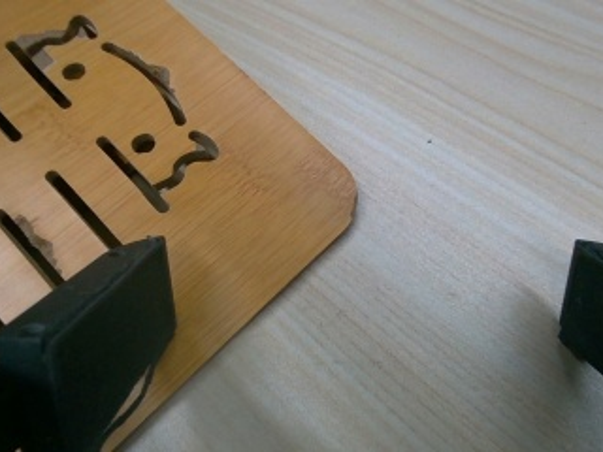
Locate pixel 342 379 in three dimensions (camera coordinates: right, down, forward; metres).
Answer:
(0.009, 0.034, 0.091)

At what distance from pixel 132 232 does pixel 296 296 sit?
49 mm

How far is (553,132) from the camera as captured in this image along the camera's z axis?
114 millimetres

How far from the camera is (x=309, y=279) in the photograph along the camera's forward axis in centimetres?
10.3

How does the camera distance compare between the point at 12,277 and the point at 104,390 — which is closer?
the point at 104,390

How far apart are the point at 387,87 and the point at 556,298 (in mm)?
79

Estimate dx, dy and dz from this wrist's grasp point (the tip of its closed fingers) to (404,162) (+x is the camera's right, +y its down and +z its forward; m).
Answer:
(0.012, -0.027, 0.004)

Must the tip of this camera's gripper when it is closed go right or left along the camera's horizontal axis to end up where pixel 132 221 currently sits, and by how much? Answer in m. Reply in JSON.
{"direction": "left", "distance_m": 0.063}

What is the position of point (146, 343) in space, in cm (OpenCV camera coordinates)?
(-2.8, 2.1, 7.5)

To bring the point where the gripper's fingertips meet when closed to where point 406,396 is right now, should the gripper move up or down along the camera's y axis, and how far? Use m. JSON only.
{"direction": "down", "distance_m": 0.029}

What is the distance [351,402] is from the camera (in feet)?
0.29

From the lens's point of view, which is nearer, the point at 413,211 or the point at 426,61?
the point at 413,211

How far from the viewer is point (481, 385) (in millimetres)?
87

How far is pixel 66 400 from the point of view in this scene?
0.180ft

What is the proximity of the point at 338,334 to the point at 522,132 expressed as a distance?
0.260 ft

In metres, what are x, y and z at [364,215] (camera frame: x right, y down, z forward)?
(0.017, -0.003, 0.109)

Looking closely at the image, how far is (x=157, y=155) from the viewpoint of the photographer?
0.410 ft

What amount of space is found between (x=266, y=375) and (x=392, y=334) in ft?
0.10

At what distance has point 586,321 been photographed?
0.07 meters

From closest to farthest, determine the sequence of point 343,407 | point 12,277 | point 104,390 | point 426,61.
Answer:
1. point 104,390
2. point 343,407
3. point 12,277
4. point 426,61

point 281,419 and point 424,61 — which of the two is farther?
point 424,61

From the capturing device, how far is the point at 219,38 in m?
0.15

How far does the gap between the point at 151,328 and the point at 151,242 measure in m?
0.02

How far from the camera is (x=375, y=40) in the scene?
0.457 feet

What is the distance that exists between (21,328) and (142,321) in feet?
0.07

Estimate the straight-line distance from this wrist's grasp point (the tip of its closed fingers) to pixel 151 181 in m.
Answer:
0.06

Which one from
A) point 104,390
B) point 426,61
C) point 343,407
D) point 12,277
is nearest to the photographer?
point 104,390
